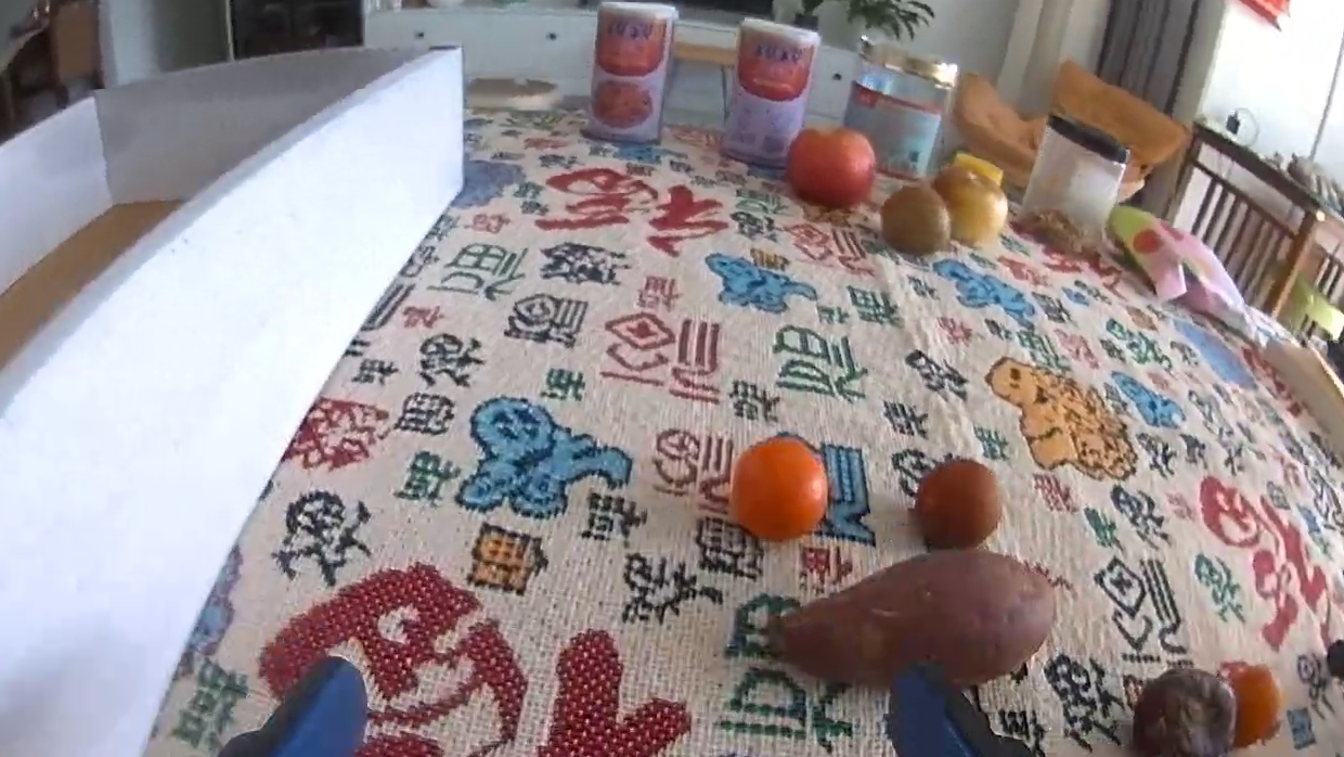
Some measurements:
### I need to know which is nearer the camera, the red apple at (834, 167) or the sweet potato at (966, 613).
Should be the sweet potato.

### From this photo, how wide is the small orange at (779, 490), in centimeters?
Best guess: 3 cm.

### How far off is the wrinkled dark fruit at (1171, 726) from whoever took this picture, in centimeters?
Roughly 15 cm.

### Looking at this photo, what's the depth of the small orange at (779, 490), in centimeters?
Somewhere near 20 cm.

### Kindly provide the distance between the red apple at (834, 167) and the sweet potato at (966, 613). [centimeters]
It's about 37 cm.

